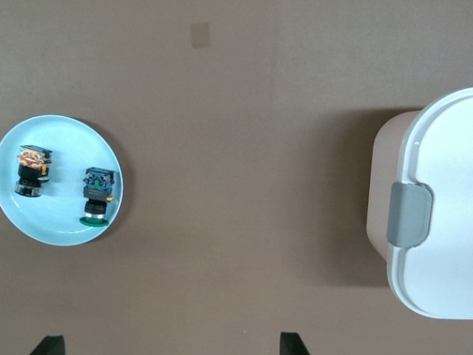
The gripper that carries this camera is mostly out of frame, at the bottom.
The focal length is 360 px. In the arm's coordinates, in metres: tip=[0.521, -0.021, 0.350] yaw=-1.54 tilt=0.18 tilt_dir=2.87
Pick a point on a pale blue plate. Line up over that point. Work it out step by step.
Pale blue plate: at (61, 178)
Going straight down, the gripper lands at: (204, 180)
Gap right in the picture ~ -0.204 m
Gap up in the picture ~ 0.006 m
Picture right, in the arm's axes = (cos(yaw), sin(yaw)) = (cos(-1.54), sin(-1.54)) = (0.031, -1.000)
Picture up, in the arm's axes = (-sin(yaw), cos(yaw)) = (1.000, 0.031)
Move = gap right * picture right + gap up * picture up = -0.204 * (0.031, -1.000) + 0.006 * (1.000, 0.031) = (0.000, 0.204) m
Goal = tip + move = (0.521, -0.021) + (0.000, 0.204) = (0.521, 0.183) m
Length of the move = sqrt(0.000**2 + 0.204**2) = 0.204 m
Already lined up (within 0.02 m)? 0.204 >= 0.02, so no
